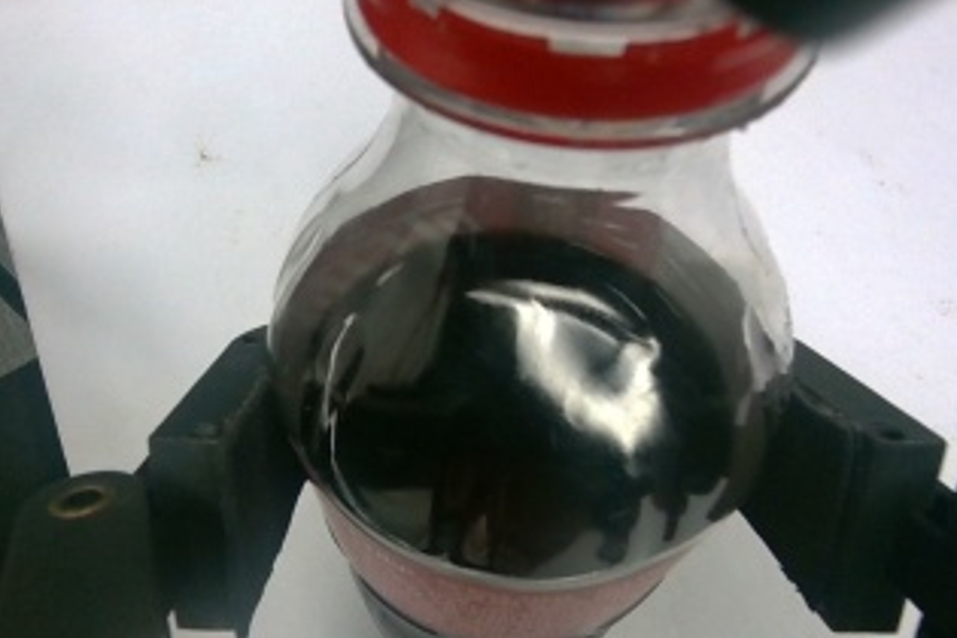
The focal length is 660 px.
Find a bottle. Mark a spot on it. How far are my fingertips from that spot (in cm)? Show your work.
Where the fingertips would meet: pixel (500, 375), depth ≈ 11.2 cm
Bottle: pixel (533, 344), depth ≈ 6.5 cm
Ahead = object depth - fingertip depth = 6.5 - 11.2 = -4.7 cm
Right of the fingertips ≈ -0.1 cm
Down from the fingertips ≈ -0.6 cm
Total distance = √(ahead² + right² + down²) = √((-4.7)² + (-0.1)² + (-0.6)²) = 4.7 cm
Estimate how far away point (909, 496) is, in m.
0.071
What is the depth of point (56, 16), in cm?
35.2
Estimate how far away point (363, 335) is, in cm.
6.9
